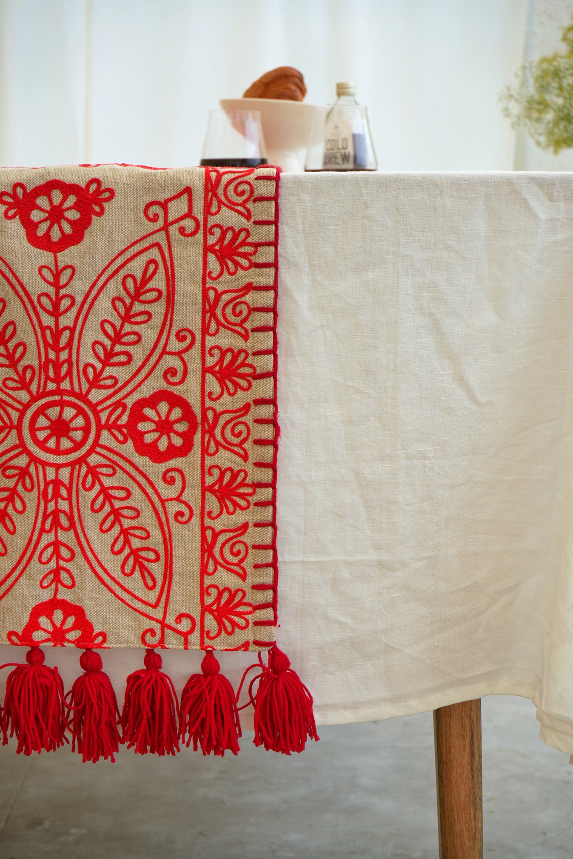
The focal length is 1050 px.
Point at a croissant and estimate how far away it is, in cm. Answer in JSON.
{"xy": [278, 85], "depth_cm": 130.9}
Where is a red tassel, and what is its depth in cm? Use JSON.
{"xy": [94, 711], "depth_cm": 100.7}
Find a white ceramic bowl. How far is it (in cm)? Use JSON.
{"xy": [280, 128], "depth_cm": 129.4}
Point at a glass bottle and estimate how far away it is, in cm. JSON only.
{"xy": [341, 135], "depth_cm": 119.6}
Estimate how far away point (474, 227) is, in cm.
97.3
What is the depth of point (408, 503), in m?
1.011
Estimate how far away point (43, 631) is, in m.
1.006
